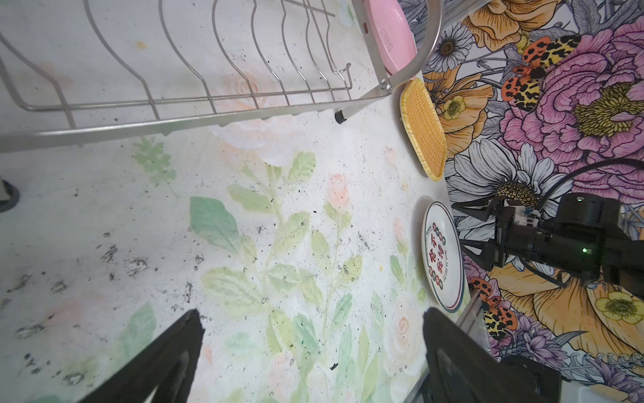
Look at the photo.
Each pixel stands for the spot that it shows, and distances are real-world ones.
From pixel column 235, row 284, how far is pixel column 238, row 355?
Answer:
approx. 5.0 cm
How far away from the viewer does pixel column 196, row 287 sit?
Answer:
approx. 16.6 cm
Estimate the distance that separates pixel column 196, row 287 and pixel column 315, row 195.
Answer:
approx. 14.7 cm
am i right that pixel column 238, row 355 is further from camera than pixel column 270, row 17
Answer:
no
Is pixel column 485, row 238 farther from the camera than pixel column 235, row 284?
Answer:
yes
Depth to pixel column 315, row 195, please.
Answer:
approx. 26.7 cm
